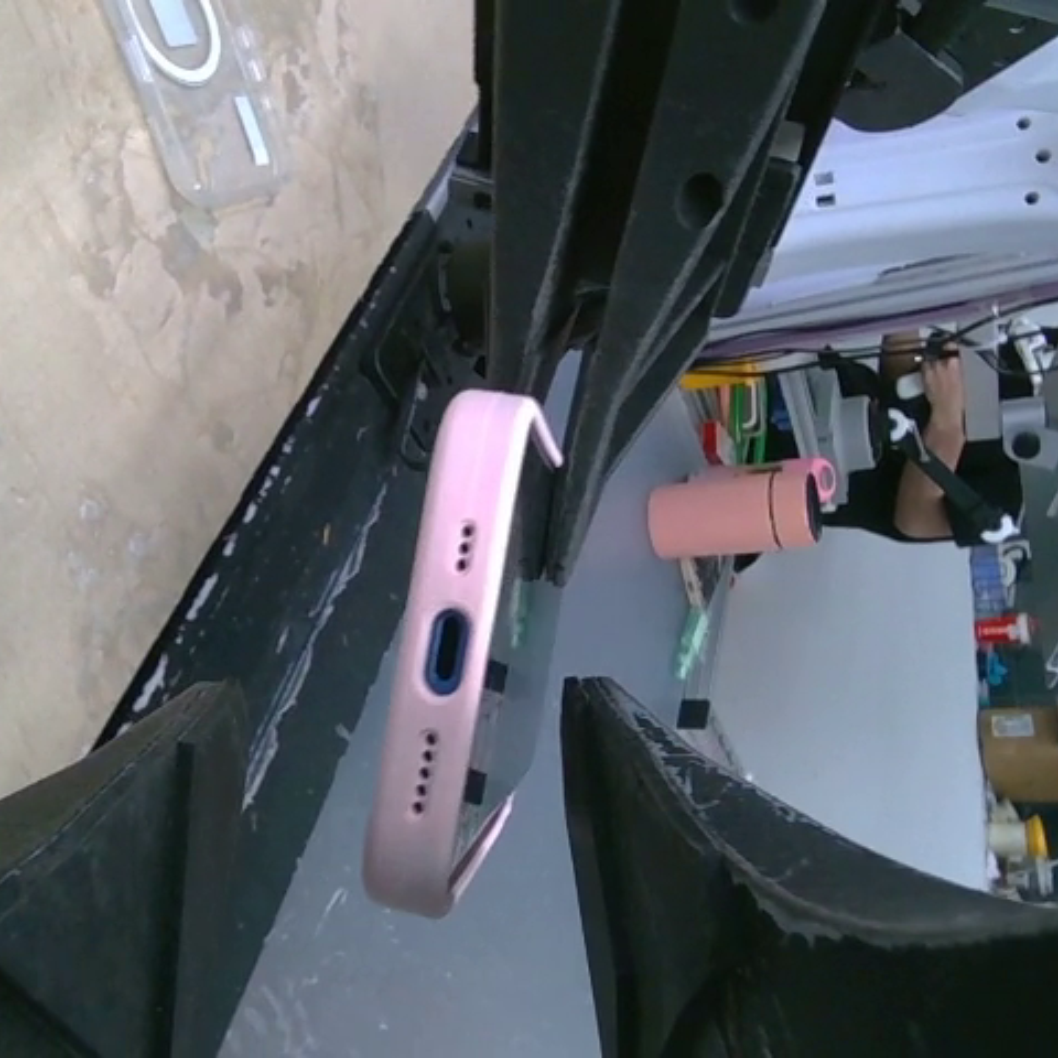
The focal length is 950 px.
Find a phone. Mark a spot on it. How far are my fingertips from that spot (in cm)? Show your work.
Where the fingertips would meet: pixel (407, 698), depth: about 14.8 cm
Phone: pixel (479, 611), depth: about 12.1 cm
Ahead = object depth - fingertip depth = 12.1 - 14.8 = -2.7 cm
Right of the fingertips: about 1.1 cm
Down from the fingertips: about -1.6 cm
Distance = sqrt(ahead^2 + right^2 + down^2) = sqrt((-2.7)^2 + 1.1^2 + (-1.6)^2) = 3.3 cm
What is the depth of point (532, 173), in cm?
17.0
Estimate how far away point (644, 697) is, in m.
0.789
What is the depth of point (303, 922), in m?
0.407
